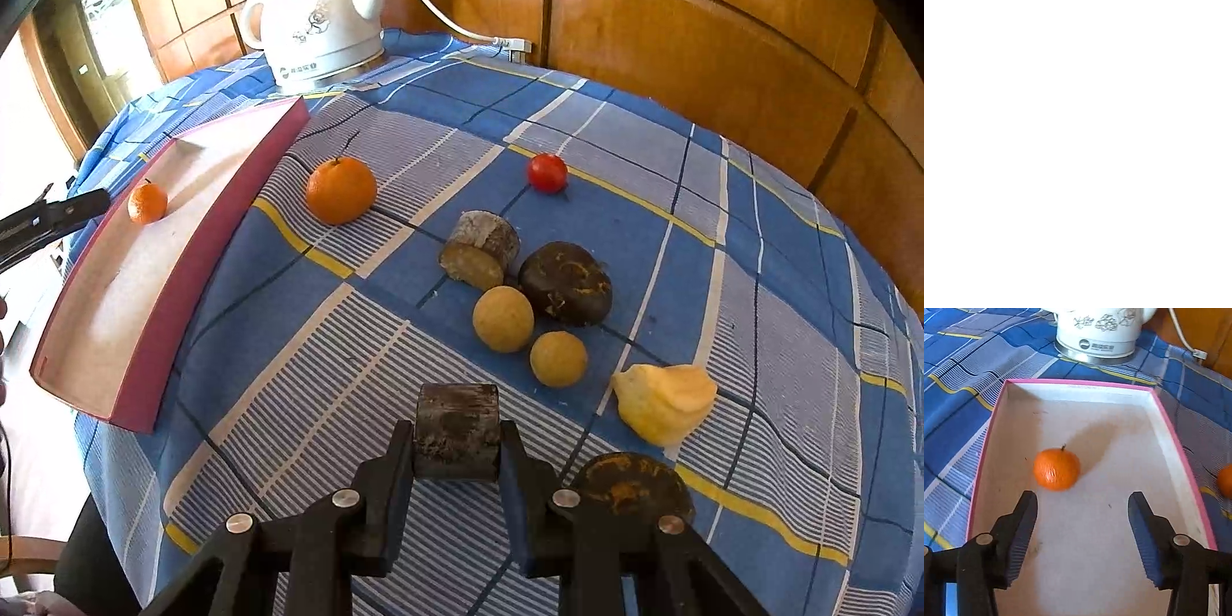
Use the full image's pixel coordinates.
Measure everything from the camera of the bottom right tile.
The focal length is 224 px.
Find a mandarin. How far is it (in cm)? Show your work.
Position in the image: (1057, 469)
Endpoints: (1033, 474), (1080, 464)
Apparent span = sqrt((1080 - 1033)^2 + (474 - 464)^2) = 48 px
Actual span: about 3.9 cm
Depth = focal length * actual span / apparent span = 224 * 3.9 / 48 = 18.2 cm
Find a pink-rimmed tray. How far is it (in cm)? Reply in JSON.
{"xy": [1132, 450], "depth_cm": 23.6}
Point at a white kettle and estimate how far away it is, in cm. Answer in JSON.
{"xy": [1099, 310], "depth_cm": 29.2}
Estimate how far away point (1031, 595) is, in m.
0.131
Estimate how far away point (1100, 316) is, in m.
0.297
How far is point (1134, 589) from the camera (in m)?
0.142
